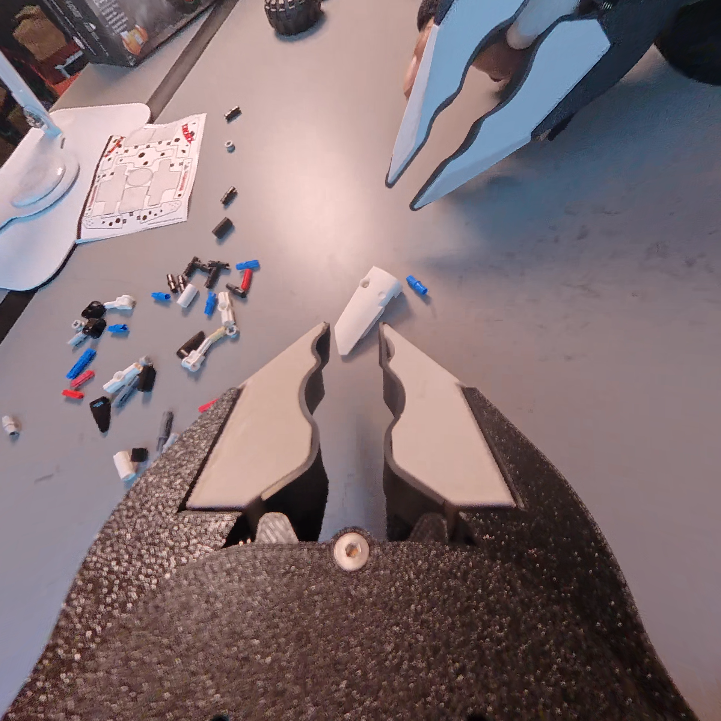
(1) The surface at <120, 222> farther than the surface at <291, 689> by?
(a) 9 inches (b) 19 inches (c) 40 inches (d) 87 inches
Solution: a
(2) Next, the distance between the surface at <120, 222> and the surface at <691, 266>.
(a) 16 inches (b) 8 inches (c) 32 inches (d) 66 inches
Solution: a
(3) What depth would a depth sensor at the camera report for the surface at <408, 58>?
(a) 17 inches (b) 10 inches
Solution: b
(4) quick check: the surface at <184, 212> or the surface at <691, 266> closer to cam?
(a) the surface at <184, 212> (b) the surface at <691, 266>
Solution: b
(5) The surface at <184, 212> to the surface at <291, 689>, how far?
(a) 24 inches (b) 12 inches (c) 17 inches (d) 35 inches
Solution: b
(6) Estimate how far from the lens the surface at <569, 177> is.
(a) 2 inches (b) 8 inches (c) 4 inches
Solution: b
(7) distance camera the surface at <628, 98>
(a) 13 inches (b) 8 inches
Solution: b
